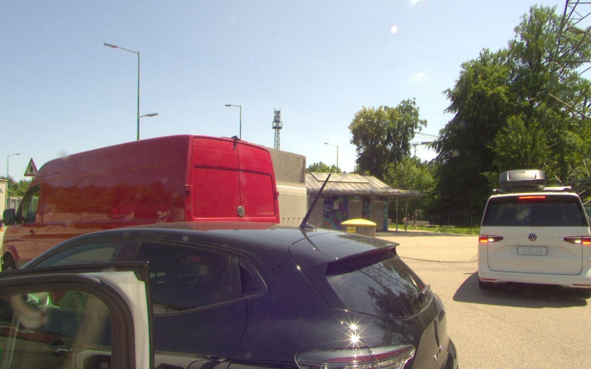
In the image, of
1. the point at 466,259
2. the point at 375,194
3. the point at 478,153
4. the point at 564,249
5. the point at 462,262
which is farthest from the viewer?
the point at 478,153

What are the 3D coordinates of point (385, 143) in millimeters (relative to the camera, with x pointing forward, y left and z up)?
(63564, -15050, 6235)

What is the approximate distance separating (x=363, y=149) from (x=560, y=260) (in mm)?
62880

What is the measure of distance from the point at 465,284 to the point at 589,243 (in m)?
2.44

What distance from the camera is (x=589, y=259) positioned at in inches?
248

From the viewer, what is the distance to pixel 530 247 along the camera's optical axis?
6.73 m

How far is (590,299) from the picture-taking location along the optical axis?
6.42 meters

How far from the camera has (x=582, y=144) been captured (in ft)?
177

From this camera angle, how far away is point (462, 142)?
49.3 metres

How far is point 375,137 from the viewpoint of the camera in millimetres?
64290

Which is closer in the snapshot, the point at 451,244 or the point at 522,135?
the point at 451,244

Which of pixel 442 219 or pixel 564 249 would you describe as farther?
pixel 442 219

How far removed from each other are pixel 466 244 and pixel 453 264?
757 cm

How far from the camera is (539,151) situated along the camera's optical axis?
102 feet

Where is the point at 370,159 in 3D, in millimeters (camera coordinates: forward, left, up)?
(65191, -12967, 3902)

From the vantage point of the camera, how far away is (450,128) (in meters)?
52.4

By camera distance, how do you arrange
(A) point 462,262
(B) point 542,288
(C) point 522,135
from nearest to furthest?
(B) point 542,288 → (A) point 462,262 → (C) point 522,135

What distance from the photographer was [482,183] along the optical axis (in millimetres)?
50143

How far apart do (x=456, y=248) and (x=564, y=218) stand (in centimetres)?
1117

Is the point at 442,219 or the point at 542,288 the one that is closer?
the point at 542,288

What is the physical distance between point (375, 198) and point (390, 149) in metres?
38.5

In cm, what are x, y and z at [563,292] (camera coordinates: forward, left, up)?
(726, -519, -199)

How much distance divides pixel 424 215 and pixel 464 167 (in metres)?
15.9
